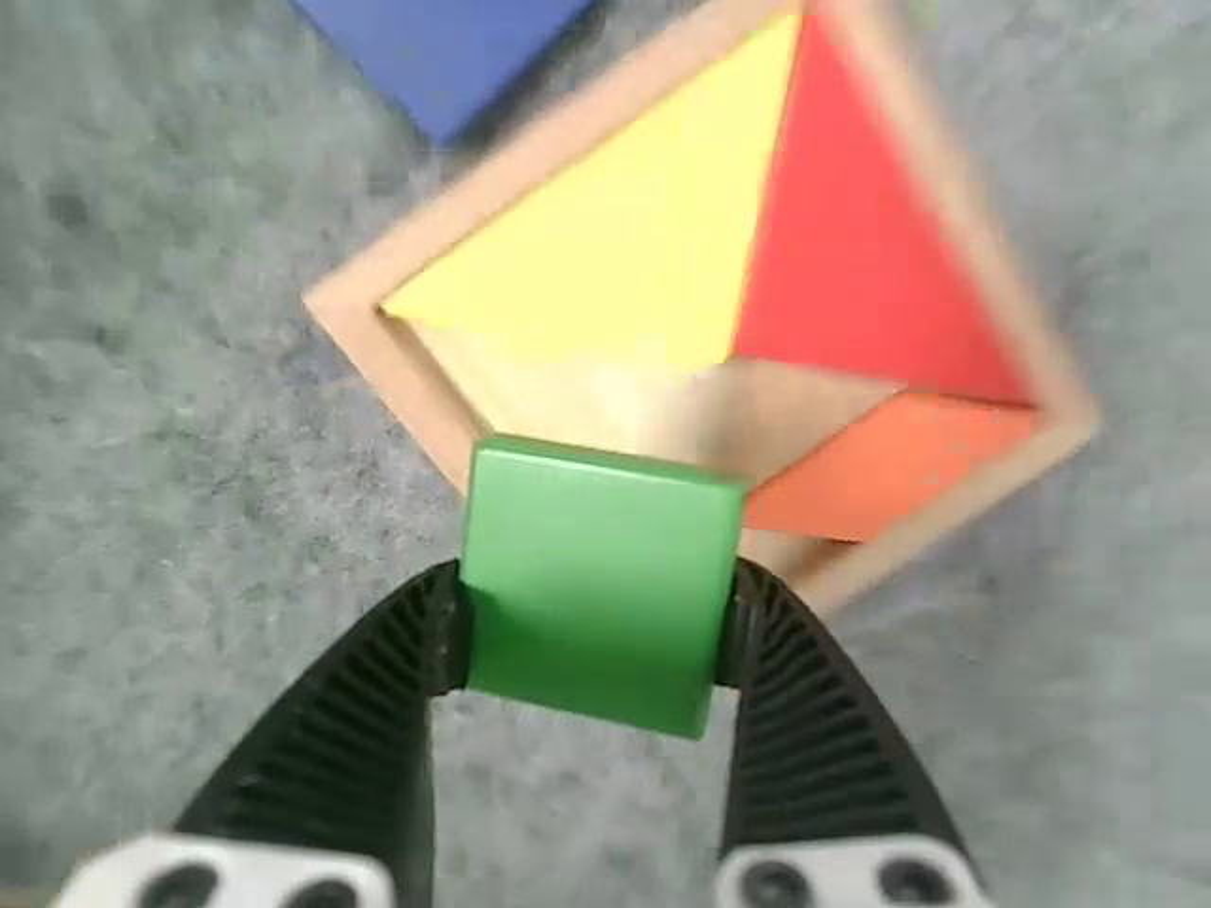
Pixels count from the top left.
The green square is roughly 1.5 in across.
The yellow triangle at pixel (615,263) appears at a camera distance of 6.9 in.
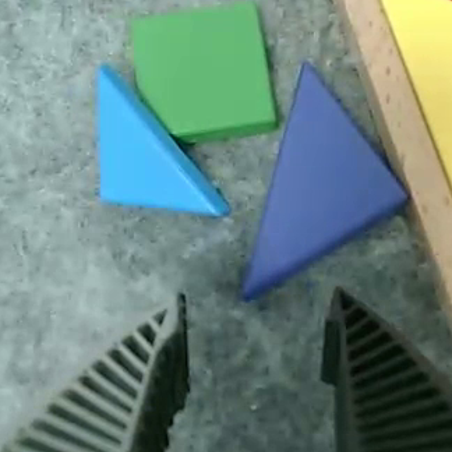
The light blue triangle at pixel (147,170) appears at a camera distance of 6.3 in.
